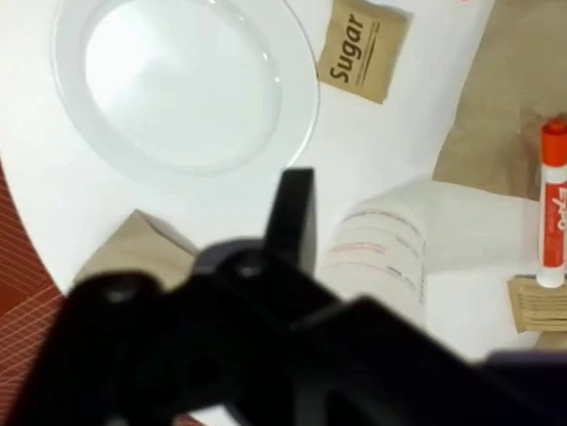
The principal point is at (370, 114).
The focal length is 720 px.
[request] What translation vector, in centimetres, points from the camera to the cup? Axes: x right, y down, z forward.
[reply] 0.5, 8.1, 44.6
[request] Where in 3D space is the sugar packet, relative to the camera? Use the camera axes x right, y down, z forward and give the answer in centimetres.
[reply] -0.5, -4.2, 44.4
